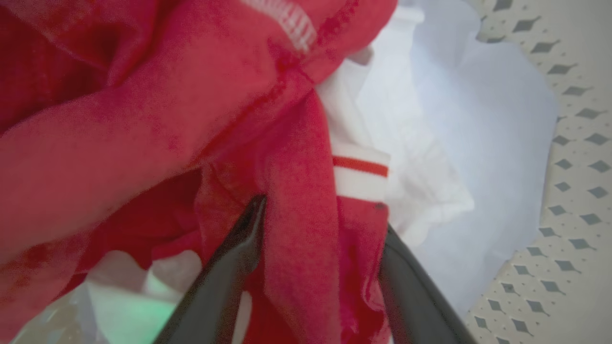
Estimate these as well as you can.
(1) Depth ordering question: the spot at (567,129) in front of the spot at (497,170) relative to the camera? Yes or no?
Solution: Yes
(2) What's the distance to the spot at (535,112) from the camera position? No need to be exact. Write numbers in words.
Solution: One hundred thirteen millimetres
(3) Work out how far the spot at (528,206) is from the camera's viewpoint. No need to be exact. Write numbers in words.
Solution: One hundred twenty-four millimetres
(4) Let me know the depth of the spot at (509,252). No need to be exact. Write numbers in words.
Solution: One hundred twenty-seven millimetres
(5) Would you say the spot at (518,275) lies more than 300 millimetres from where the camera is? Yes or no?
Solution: No
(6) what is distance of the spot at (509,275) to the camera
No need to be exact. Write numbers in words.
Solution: One hundred twenty-four millimetres
